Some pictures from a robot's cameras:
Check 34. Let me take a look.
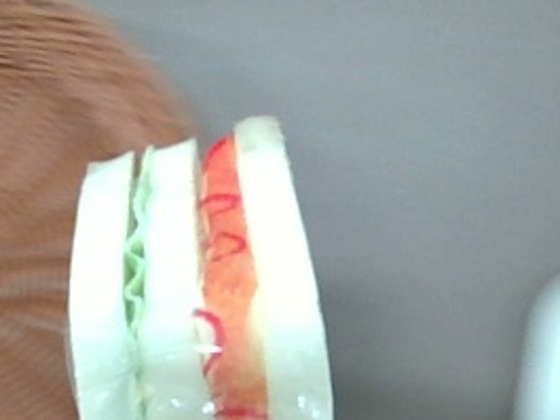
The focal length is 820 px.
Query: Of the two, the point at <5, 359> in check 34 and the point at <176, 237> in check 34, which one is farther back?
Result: The point at <5, 359> in check 34 is further away.
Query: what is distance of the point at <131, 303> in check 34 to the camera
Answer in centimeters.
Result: Looks like 14.8 centimetres.
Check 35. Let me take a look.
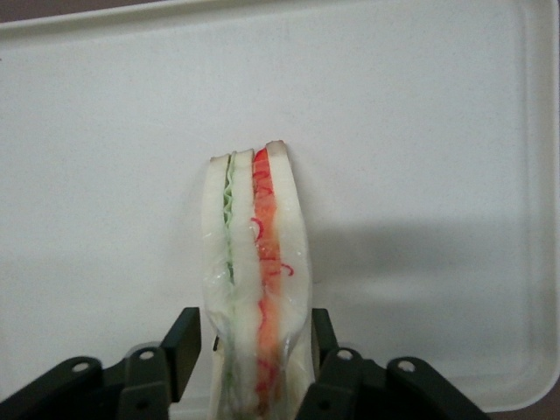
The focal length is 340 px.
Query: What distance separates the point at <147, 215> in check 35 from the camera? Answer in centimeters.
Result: Around 21.5 centimetres.
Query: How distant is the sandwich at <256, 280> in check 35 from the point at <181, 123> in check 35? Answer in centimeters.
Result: ~11.5 centimetres
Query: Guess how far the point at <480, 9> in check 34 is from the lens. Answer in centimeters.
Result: Its depth is about 40.5 centimetres.
